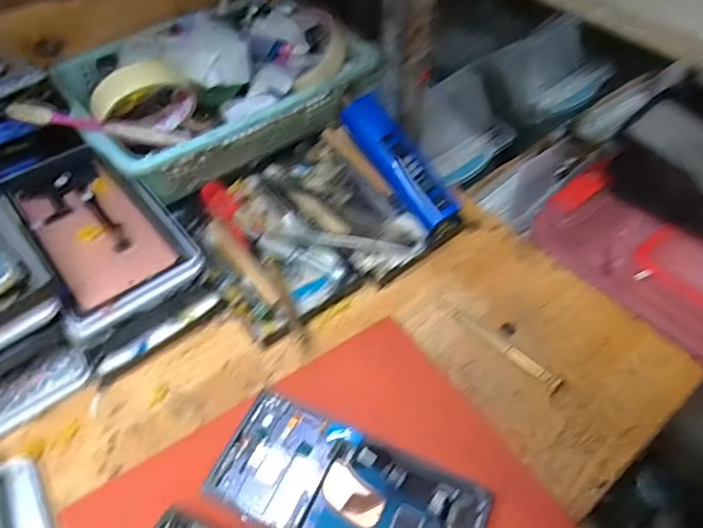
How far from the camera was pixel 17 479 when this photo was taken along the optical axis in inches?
13.69

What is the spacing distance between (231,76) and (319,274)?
0.645 ft

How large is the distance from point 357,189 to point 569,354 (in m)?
0.23

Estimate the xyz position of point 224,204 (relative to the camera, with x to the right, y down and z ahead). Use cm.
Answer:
(-11.2, -5.3, 48.9)

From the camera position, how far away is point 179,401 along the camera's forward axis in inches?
15.28

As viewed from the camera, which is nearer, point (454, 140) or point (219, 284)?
point (219, 284)

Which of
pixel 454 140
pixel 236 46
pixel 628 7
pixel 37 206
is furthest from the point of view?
pixel 454 140

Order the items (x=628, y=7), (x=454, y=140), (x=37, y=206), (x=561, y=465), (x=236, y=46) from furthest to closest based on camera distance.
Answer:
(x=454, y=140) → (x=236, y=46) → (x=37, y=206) → (x=561, y=465) → (x=628, y=7)

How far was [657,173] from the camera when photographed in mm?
478

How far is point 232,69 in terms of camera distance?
48.6cm

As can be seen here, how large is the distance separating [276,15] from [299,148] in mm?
151

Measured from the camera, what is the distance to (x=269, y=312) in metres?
0.42

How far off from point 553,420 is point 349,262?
7.50 inches

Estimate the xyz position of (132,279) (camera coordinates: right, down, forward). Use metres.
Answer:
(-0.157, 0.011, 0.397)

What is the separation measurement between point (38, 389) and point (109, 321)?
65 mm

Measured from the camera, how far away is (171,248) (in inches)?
16.32

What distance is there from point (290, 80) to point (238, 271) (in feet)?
0.68

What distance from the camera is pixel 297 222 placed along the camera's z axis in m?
0.48

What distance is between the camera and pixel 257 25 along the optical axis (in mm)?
562

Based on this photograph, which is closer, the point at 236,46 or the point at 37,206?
the point at 37,206

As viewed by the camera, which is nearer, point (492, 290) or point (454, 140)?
point (492, 290)

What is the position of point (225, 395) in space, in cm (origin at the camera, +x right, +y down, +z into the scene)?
(-8.9, 9.3, 39.1)

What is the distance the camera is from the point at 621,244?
50.3 centimetres
